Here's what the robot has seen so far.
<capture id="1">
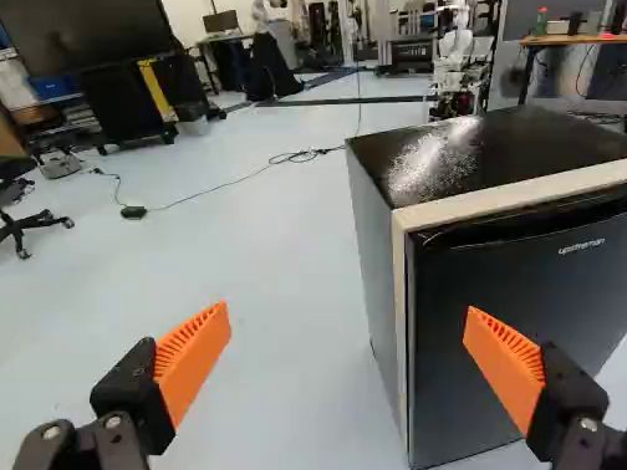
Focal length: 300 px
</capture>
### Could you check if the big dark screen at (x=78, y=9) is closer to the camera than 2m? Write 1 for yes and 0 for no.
0

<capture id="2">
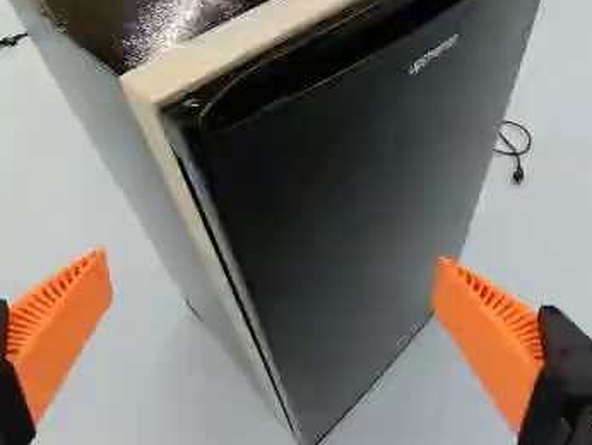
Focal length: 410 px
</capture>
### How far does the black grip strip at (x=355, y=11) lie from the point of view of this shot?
About 0.29m.

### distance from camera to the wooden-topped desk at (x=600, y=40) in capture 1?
About 2.01m.

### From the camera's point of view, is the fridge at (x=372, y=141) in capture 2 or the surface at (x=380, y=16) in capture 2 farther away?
The fridge at (x=372, y=141) in capture 2.

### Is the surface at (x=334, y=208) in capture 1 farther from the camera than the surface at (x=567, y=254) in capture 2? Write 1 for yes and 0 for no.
1

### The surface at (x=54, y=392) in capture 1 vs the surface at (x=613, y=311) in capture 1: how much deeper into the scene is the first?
About 0.76m.

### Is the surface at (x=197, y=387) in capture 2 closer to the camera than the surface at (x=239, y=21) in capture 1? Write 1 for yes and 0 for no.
1

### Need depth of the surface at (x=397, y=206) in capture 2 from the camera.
About 0.49m.

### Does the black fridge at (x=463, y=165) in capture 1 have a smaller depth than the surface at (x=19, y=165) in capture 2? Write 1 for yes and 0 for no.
1

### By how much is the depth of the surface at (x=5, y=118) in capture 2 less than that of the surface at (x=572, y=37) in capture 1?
0.47m.

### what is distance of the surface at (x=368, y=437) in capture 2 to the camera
About 0.84m.

